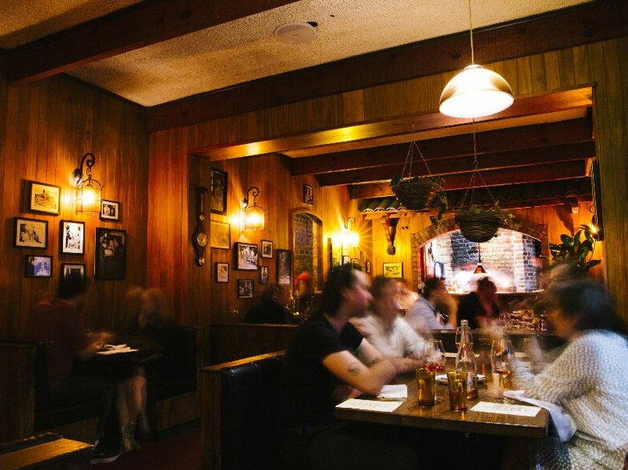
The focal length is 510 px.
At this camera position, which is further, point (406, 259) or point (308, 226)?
point (406, 259)

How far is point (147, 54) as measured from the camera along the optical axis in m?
4.57

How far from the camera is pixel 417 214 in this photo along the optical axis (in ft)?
37.4

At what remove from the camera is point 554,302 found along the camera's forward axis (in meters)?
2.41

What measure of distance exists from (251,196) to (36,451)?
6.00 meters

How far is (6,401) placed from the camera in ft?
11.7

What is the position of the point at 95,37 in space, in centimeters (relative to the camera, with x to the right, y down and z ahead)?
(-171, -155, 400)

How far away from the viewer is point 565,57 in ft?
12.9

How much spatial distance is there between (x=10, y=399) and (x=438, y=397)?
115 inches

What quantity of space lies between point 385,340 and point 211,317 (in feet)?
9.54

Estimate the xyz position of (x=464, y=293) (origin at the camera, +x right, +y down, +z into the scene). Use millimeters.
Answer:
(3461, 1346, 11839)

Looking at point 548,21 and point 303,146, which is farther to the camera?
point 303,146

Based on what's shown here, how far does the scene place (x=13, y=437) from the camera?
347cm

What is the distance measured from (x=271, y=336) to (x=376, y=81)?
270 cm

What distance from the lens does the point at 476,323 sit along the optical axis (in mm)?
5964

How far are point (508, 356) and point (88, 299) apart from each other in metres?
3.93

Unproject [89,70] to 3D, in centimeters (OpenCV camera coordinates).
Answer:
(-214, -157, 488)

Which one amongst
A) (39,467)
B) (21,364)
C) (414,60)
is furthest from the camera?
(414,60)

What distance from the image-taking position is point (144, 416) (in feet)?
14.3

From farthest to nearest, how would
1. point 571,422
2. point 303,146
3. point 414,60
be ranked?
1. point 303,146
2. point 414,60
3. point 571,422

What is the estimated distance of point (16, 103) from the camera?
179 inches

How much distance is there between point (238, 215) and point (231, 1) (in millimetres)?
3613

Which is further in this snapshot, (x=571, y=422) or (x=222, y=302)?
(x=222, y=302)
